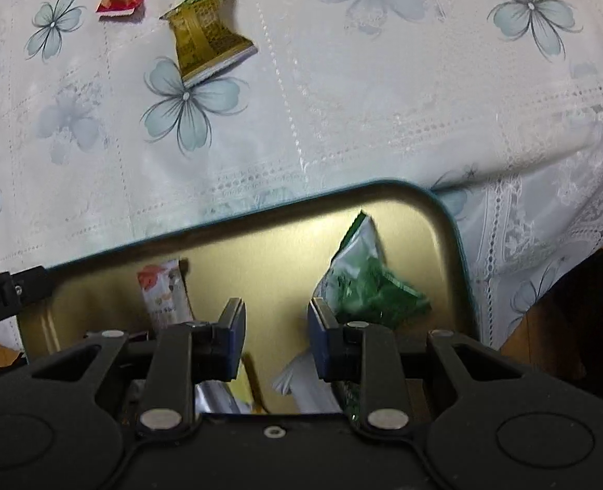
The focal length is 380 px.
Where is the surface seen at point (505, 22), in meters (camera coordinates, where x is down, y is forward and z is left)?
(-0.144, 0.202, -0.140)

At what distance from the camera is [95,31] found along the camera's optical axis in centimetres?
25.2

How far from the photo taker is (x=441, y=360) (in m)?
0.078

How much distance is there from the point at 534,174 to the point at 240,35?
209 mm

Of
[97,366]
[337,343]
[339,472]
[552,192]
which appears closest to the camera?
[339,472]

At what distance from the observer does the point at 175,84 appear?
0.241 metres

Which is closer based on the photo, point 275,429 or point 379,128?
point 275,429

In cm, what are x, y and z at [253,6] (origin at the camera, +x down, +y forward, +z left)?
(-16.4, 23.0, 3.2)

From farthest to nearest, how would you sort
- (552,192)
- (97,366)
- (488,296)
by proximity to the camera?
(488,296) > (552,192) > (97,366)

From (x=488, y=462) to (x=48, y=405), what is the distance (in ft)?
0.236

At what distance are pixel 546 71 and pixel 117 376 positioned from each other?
0.277 metres

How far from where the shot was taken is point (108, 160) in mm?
255

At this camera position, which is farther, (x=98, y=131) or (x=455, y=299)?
(x=98, y=131)

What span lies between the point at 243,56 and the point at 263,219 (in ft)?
0.363

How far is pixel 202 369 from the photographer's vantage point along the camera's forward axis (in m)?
0.097

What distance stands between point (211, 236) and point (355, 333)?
0.155 meters

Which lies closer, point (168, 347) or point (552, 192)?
point (168, 347)

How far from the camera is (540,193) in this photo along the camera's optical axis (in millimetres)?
215

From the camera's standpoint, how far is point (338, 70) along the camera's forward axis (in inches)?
8.82

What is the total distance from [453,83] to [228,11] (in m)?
0.161

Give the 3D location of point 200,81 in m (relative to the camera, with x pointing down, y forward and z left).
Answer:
(-0.109, 0.237, 0.067)

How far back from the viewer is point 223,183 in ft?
0.786

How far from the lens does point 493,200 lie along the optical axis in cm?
22.8
